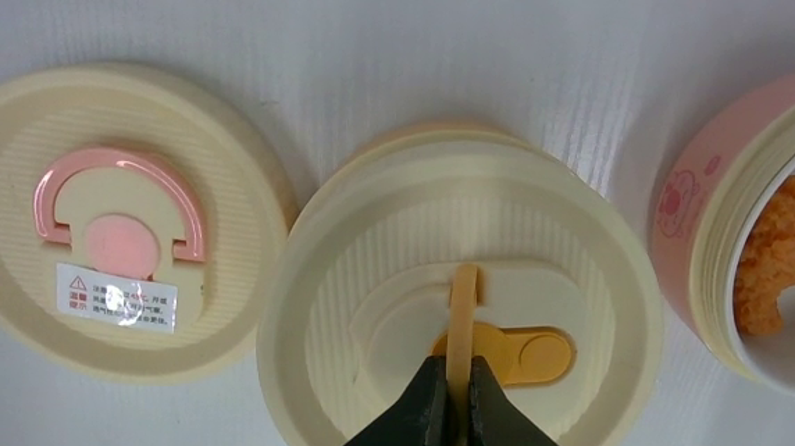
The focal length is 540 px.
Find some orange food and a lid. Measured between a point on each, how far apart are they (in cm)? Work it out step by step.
Orange food: pixel (788, 245), depth ≈ 17.2 cm
Lid: pixel (146, 210), depth ≈ 18.3 cm
Difference in the image plane ≈ 21.2 cm
Depth difference = 18.3 − 17.2 = 1.1 cm
Straight-line distance = √(difference in the image plane² + depth difference²) = √(21.2² + 1.1²) = 21.2 cm
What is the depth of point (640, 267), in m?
0.154
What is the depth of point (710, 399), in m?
0.263
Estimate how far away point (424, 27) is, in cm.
18.1
